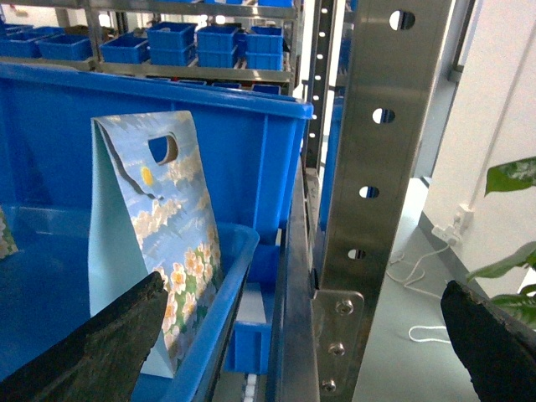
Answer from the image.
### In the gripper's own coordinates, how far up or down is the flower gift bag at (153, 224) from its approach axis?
down 36 mm

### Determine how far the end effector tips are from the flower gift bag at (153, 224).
124 mm

